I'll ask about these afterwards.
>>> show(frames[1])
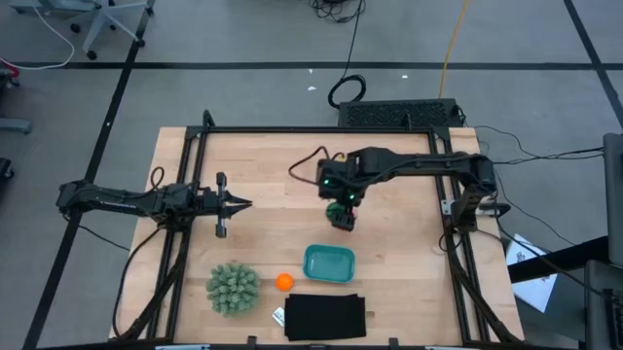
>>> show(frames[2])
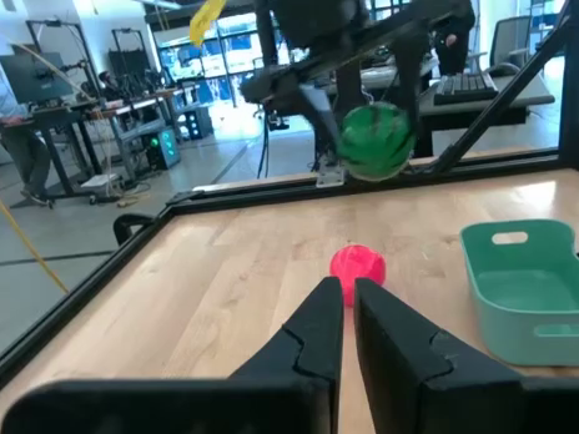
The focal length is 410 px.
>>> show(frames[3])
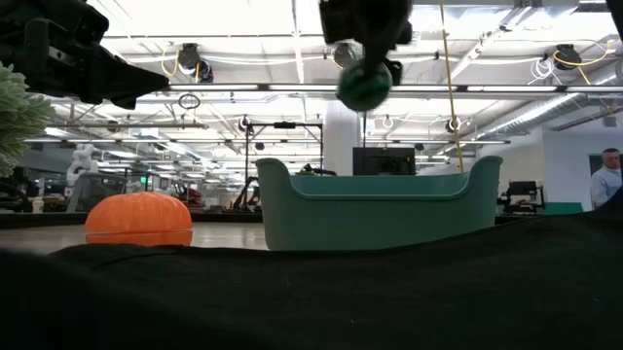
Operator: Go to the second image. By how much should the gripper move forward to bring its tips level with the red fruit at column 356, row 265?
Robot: 0.282 m
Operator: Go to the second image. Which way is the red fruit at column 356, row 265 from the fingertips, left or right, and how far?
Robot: right: 0.034 m
